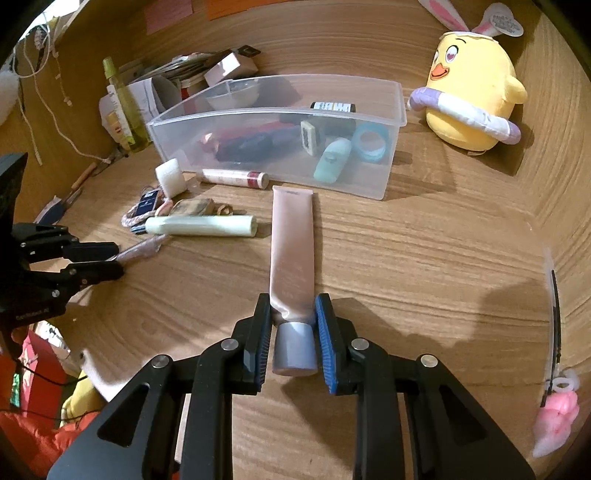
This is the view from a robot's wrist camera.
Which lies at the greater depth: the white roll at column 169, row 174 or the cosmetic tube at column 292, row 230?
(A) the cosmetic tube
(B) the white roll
(B)
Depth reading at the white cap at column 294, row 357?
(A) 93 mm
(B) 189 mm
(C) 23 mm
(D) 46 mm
(A)
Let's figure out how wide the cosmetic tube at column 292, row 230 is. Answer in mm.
25 mm
